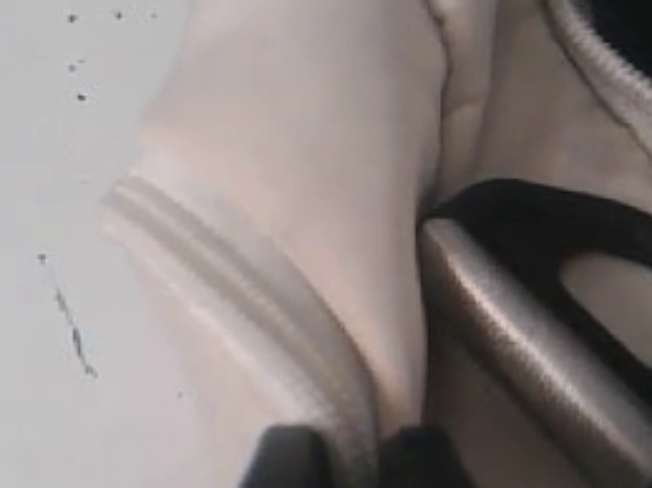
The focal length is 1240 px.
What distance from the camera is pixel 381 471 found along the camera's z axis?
106 millimetres

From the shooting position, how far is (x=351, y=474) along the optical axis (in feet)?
0.35

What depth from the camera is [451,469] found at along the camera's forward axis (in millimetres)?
106

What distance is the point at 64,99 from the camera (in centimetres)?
37.7

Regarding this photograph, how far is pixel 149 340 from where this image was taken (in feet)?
1.09

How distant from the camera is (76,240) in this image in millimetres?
348
